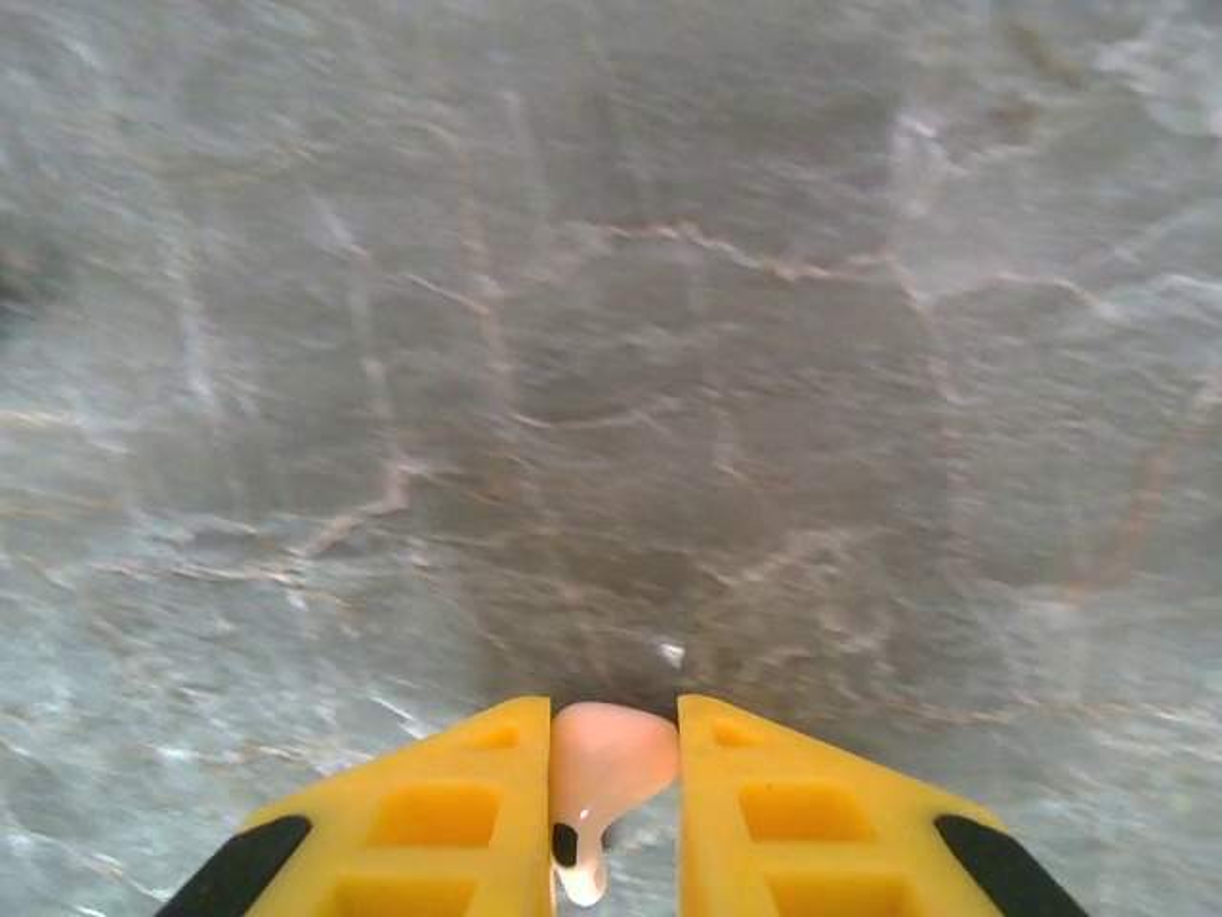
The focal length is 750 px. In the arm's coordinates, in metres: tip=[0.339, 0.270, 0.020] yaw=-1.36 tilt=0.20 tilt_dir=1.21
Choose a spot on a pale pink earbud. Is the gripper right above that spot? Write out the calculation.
Pale pink earbud: at (611, 751)
Going straight down, the gripper lands at: (621, 733)
Offset right in the image ≈ -0.001 m
Offset up in the image ≈ 0.002 m
Image right, in the arm's axes = (cos(yaw), sin(yaw)) = (cos(-1.36), sin(-1.36)) = (0.209, -0.978)
Image up, in the arm's axes = (-sin(yaw), cos(yaw)) = (0.978, 0.209)
Move = offset right · image right + offset up · image up = -0.001 · (0.209, -0.978) + 0.002 · (0.978, 0.209) = (0.002, 0.001) m
Goal = tip + move = (0.339, 0.270) + (0.002, 0.001) = (0.341, 0.271) m
Length of the move = √(0.002² + 0.001²) = 0.002 m
Lined up (within 0.02 m)? 0.002 < 0.02, so yes
